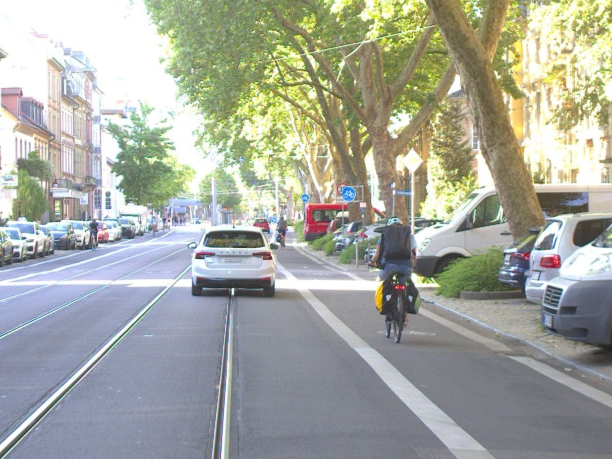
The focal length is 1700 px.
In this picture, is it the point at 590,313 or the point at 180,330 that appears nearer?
the point at 590,313

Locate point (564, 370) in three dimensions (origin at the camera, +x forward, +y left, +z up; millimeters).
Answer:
(18609, -2821, -1528)

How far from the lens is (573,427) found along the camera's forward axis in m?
13.2

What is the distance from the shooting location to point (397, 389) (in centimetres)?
1545

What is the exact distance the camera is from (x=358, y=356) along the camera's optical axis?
19.4 m

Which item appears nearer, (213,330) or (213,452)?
(213,452)

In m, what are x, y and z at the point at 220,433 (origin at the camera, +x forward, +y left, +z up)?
(12.10, 0.61, -1.45)

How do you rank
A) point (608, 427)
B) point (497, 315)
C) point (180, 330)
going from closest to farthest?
point (608, 427) → point (180, 330) → point (497, 315)

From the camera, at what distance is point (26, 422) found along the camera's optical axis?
42.1ft

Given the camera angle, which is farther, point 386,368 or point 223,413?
point 386,368

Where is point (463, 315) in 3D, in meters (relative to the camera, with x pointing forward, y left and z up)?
(29.13, -2.68, -1.45)

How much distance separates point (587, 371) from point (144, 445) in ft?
27.2

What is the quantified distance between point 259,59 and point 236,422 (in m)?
58.7

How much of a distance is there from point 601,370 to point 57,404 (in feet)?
22.5

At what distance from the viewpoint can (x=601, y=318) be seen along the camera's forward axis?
18441mm

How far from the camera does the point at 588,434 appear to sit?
41.5 ft

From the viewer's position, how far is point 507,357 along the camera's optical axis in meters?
19.9

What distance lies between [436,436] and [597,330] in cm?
673

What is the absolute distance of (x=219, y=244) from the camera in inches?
1330

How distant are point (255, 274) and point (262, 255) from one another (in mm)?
415

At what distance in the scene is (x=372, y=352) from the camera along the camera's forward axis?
65.3 feet

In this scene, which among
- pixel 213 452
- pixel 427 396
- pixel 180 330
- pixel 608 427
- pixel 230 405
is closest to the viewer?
pixel 213 452

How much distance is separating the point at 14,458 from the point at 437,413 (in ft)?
13.2
